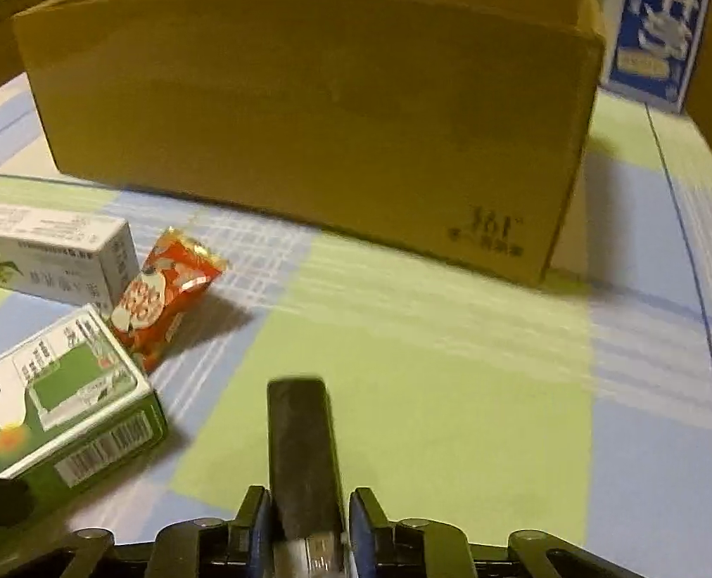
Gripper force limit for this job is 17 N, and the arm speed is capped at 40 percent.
Operator: What's the length of the vector from the spot at pixel x=252, y=387 to the slim black stick located at x=302, y=451? Reply in plain English.
Robot: The spot at pixel x=252, y=387 and the slim black stick located at x=302, y=451 sit about 1.8 inches from each other.
Operator: What is the depth value of the carton located at x=30, y=408? Reply in plain English.
Robot: From where the picture was taken, the carton located at x=30, y=408 is about 6.0 inches away.
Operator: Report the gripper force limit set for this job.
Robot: 17 N
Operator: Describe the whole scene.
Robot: A gripper at the bottom of the view is around a slim dark object above a checked cloth in green, blue and white. Two small printed boxes and a red wrapped packet are on the left. A large brown cardboard box stands at the back, with a blue and white printed package behind it on the right.
Operator: Quick one: depth of the slim black stick located at x=302, y=451? Reply in plain English.
Robot: The slim black stick located at x=302, y=451 appears at a camera distance of 6.7 inches.
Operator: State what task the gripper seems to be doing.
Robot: picking up or placing a slim dark object
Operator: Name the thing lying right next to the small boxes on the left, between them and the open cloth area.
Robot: a shiny red wrapped packet
Operator: how far is it the spot at pixel x=485, y=27 to the carton located at x=30, y=408
Reply in plain English.
Robot: The spot at pixel x=485, y=27 and the carton located at x=30, y=408 sit about 8.6 inches from each other.
